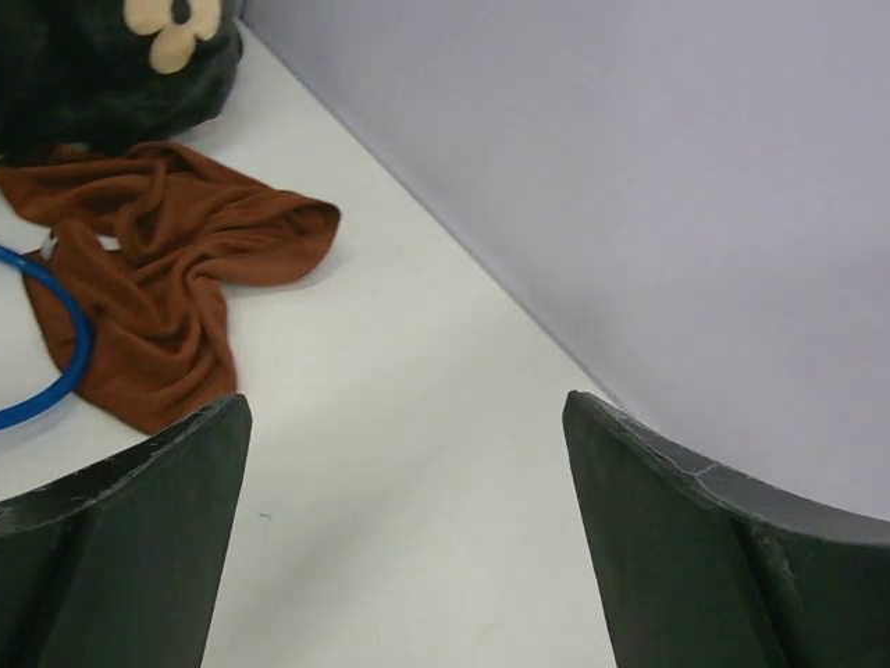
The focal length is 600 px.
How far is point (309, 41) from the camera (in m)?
0.806
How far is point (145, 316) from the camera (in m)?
0.465
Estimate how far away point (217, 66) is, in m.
0.595
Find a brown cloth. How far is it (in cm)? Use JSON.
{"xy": [209, 230], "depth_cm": 54.8}
